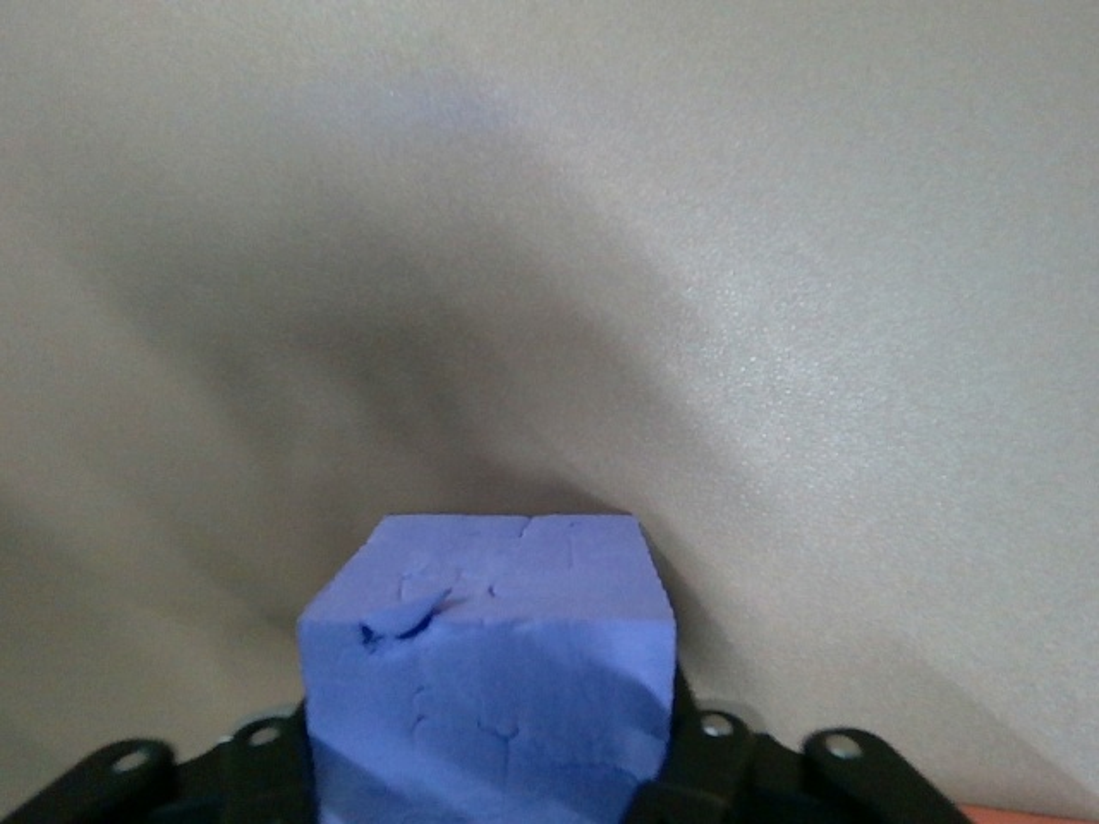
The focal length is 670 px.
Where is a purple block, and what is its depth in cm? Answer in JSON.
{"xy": [490, 656], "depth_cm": 10.6}
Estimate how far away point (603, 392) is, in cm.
15.7
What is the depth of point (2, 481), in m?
0.17
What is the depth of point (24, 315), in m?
0.17
